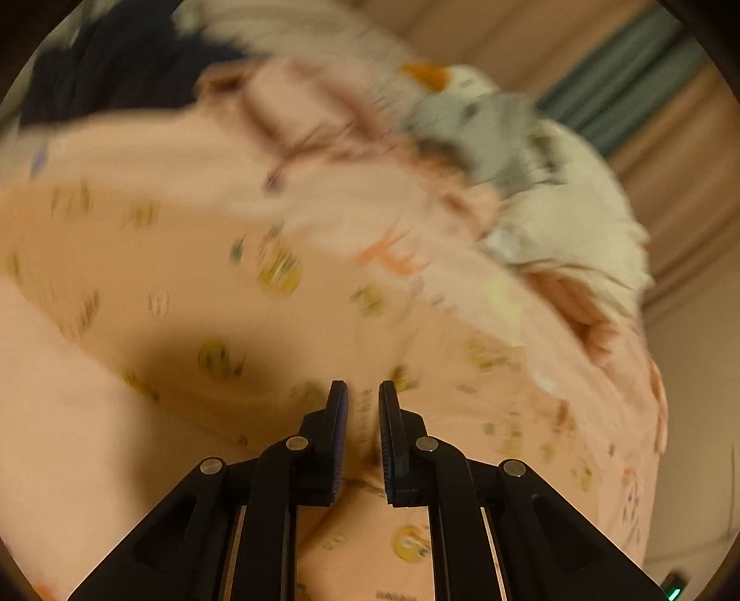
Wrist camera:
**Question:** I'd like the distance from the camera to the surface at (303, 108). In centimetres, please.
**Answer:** 21.5

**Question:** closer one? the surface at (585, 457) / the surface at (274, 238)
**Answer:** surface at (274, 238)

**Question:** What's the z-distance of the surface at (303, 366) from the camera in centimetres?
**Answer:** 15.9

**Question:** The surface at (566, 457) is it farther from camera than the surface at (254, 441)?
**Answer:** yes

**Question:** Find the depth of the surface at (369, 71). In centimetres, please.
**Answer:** 34.5

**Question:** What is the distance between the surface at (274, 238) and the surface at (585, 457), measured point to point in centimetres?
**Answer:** 43.6

